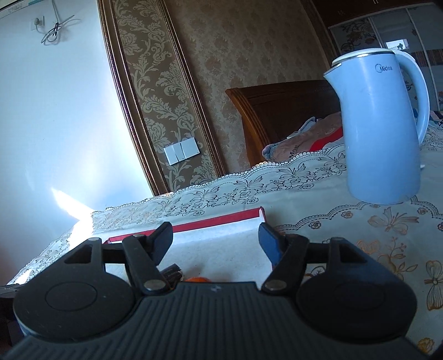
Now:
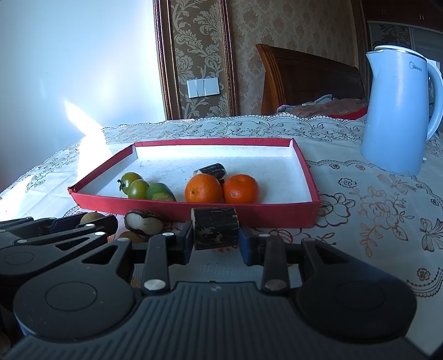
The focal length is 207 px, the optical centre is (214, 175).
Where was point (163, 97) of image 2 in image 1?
[144, 171]
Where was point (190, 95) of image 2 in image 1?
[170, 163]
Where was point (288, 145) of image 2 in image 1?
[258, 215]
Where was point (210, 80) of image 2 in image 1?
[187, 141]
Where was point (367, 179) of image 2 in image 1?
[355, 231]
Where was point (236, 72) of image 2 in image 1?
[212, 125]
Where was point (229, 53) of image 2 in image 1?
[200, 108]
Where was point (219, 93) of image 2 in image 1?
[199, 152]
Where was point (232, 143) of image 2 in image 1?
[198, 226]
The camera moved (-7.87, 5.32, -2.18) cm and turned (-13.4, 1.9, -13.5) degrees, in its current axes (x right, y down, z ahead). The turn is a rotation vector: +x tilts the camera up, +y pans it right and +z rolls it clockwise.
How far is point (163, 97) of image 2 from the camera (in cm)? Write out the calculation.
Match in image 1: (144, 171)
Lens distortion: too large to triangulate
Depth by eye ≈ 87.6 cm
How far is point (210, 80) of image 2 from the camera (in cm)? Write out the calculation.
Match in image 1: (187, 141)
Lens distortion: too large to triangulate
Depth by eye ≈ 96.8 cm
